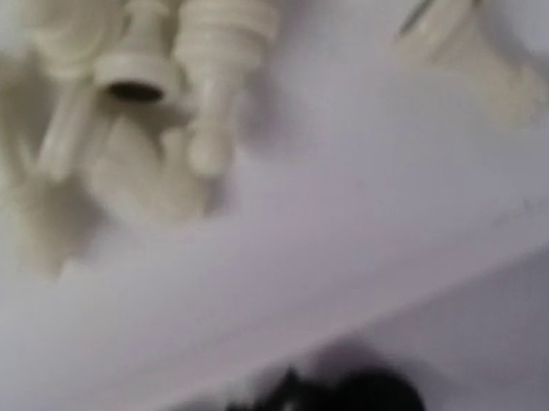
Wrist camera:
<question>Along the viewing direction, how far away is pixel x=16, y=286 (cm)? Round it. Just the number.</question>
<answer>13</answer>
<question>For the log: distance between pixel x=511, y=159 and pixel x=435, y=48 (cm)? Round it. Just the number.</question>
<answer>3</answer>
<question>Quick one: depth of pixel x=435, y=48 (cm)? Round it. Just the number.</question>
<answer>12</answer>
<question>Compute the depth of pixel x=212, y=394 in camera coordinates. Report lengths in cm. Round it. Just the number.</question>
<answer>13</answer>
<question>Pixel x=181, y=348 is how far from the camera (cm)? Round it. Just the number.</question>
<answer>13</answer>
